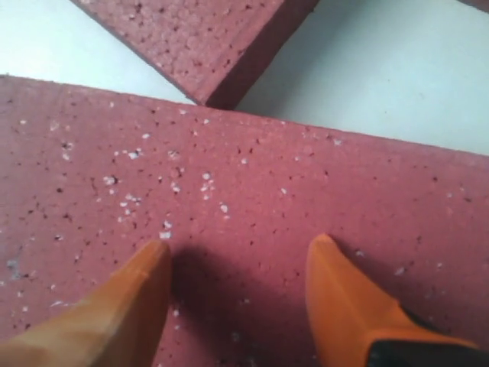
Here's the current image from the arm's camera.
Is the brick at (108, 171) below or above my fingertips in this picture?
Above

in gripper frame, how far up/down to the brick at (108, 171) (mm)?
Up 25 mm

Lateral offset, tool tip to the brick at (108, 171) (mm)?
Left 45 mm

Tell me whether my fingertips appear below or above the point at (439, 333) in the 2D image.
Above

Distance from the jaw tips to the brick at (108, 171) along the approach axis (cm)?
~1.9 cm

